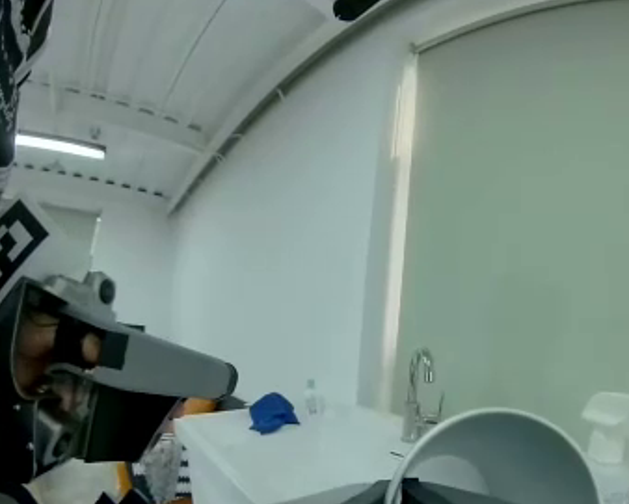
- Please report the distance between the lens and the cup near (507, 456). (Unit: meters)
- 0.079 m.
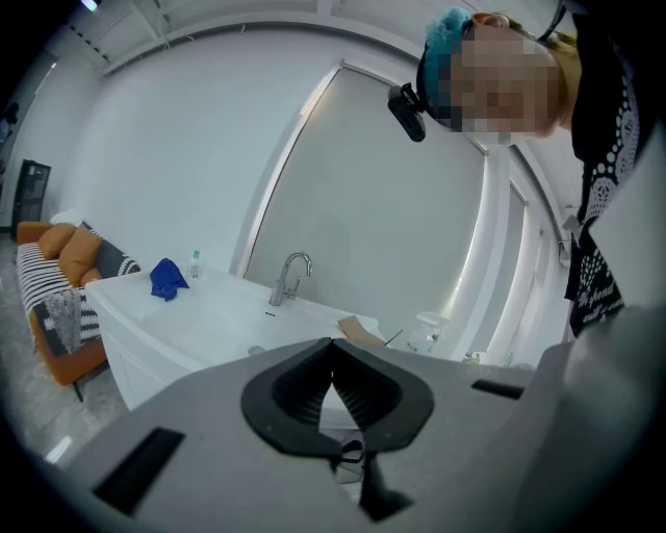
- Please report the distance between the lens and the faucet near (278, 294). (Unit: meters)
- 0.644 m.
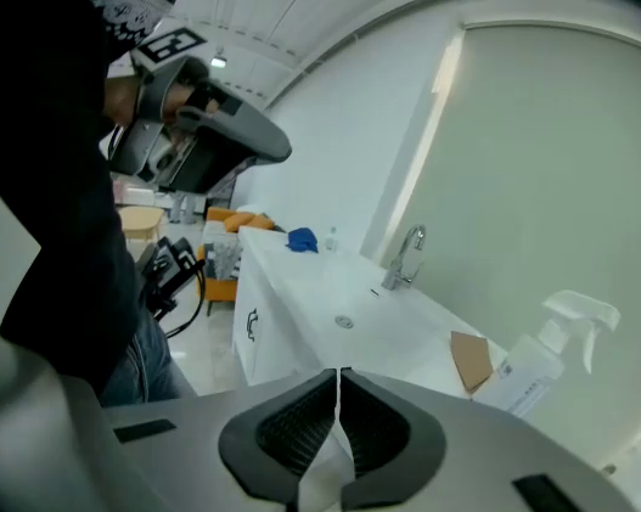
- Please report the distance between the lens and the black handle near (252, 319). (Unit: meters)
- 0.621 m.
